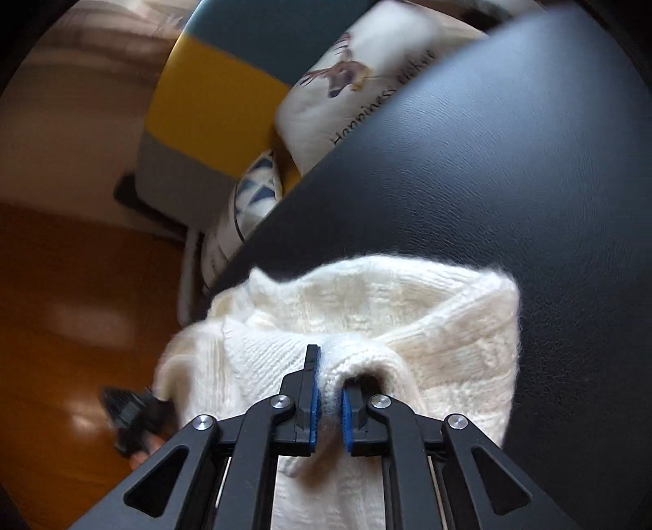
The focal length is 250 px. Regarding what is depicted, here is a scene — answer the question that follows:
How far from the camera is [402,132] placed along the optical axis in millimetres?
150

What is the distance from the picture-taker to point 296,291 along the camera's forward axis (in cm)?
18.4

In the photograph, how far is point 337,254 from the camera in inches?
7.36

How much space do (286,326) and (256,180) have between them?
609 millimetres

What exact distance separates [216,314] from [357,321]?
17.3 cm

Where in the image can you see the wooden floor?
[61, 306]

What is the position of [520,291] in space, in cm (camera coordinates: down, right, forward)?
(0.3, 8.5, 8.4)

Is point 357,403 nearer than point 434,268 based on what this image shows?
Yes

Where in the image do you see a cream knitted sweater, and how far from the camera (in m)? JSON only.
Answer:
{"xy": [428, 310], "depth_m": 0.122}

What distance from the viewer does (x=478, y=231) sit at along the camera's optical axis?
10.4 centimetres

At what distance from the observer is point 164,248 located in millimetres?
1381

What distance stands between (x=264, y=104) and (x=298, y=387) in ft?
2.44

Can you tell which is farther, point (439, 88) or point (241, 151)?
point (241, 151)

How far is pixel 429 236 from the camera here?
0.416 ft

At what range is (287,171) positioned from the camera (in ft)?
2.24

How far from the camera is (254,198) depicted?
64.4 cm

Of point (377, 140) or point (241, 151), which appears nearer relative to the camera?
point (377, 140)

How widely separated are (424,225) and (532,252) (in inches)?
2.51

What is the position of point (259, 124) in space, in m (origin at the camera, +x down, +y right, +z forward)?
(-0.481, -0.193, 0.617)
